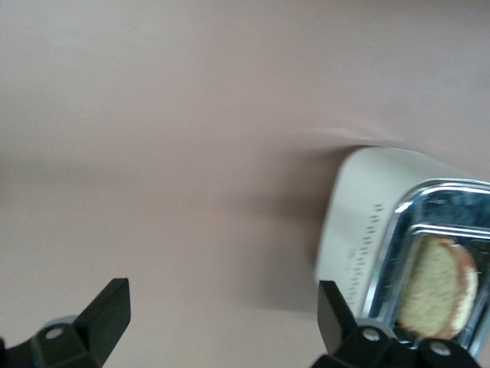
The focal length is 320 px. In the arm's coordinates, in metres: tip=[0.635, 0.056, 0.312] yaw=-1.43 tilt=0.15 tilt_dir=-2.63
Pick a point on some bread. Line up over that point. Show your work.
Bread: at (440, 289)
Where the gripper would land: (227, 158)
Gap right in the image ~ 0.206 m
Gap up in the image ~ -0.094 m
Image right, in the arm's axes = (cos(yaw), sin(yaw)) = (cos(-1.43), sin(-1.43)) = (0.140, -0.990)
Image up, in the arm's axes = (-sin(yaw), cos(yaw)) = (0.990, 0.140)
Move = gap right * image right + gap up * image up = 0.206 * (0.140, -0.990) + (-0.094) * (0.990, 0.140) = (-0.064, -0.217) m
Goal = tip + move = (0.635, 0.056) + (-0.064, -0.217) = (0.571, -0.161) m
Length of the move = sqrt((-0.064)**2 + (-0.217)**2) = 0.226 m
Lined up already (within 0.02 m)? 0.226 >= 0.02, so no
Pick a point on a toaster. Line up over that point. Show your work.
Toaster: at (396, 196)
Where the gripper would land: (227, 158)
Gap right in the image ~ 0.170 m
Gap up in the image ~ -0.008 m
Image right, in the arm's axes = (cos(yaw), sin(yaw)) = (cos(-1.43), sin(-1.43)) = (0.140, -0.990)
Image up, in the arm's axes = (-sin(yaw), cos(yaw)) = (0.990, 0.140)
Move = gap right * image right + gap up * image up = 0.170 * (0.140, -0.990) + (-0.008) * (0.990, 0.140) = (0.016, -0.169) m
Goal = tip + move = (0.635, 0.056) + (0.016, -0.169) = (0.651, -0.113) m
Length of the move = sqrt(0.016**2 + (-0.169)**2) = 0.170 m
Lined up already (within 0.02 m)? 0.170 >= 0.02, so no
